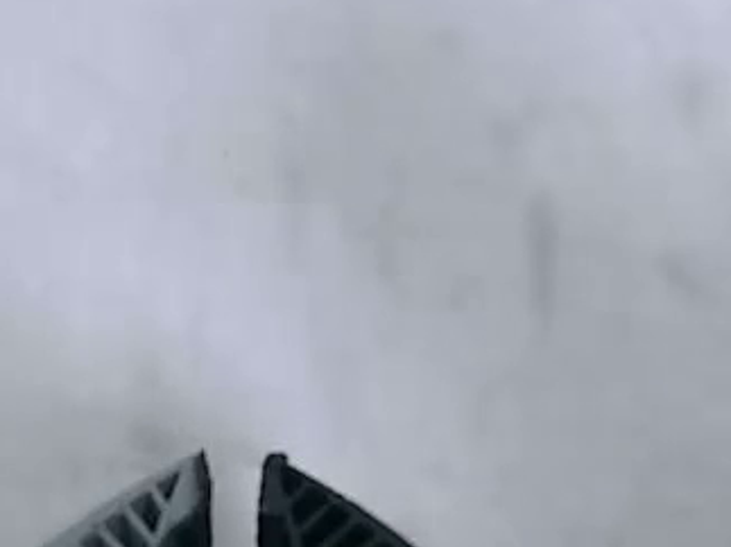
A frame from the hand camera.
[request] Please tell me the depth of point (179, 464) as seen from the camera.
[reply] About 11.9 centimeters from the camera.
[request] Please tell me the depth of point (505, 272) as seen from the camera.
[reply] About 13.2 centimeters from the camera.
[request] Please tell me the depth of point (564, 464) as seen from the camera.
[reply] About 13.3 centimeters from the camera.
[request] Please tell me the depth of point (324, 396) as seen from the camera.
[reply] About 13.0 centimeters from the camera.
